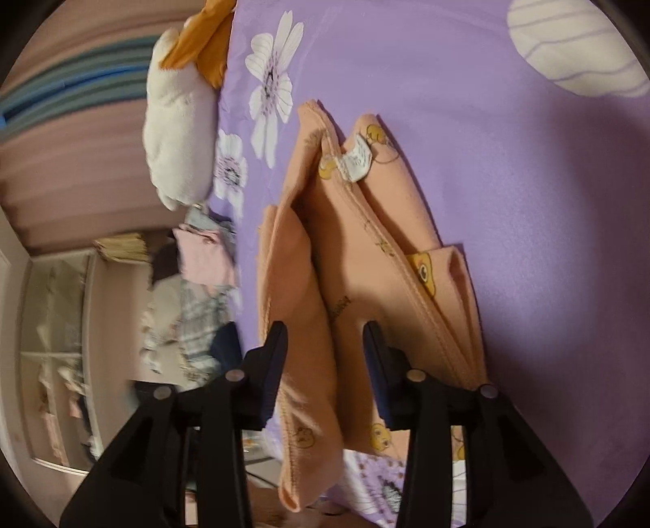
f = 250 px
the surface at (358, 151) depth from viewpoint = 4.9 inches
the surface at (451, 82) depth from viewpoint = 2.9 inches
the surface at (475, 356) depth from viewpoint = 3.1 inches
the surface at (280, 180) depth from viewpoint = 10.7 inches
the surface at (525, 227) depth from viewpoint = 2.4 inches
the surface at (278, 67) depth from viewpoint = 9.9 inches
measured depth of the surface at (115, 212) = 47.7 inches
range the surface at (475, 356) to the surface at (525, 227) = 2.0 inches
